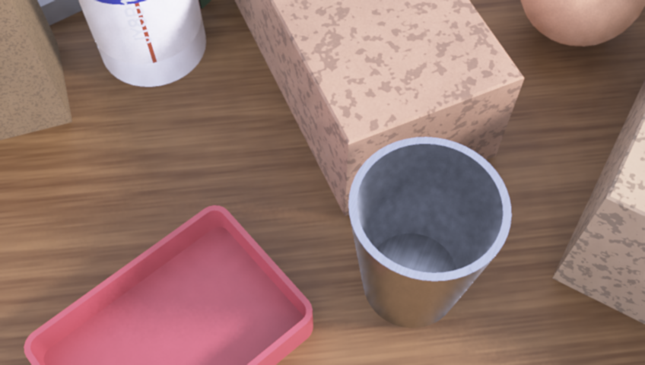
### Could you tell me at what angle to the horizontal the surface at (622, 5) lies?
64 deg

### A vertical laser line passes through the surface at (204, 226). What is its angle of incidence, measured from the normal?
90 deg

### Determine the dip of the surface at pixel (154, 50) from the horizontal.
90 deg

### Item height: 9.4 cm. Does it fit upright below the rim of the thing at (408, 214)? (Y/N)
N

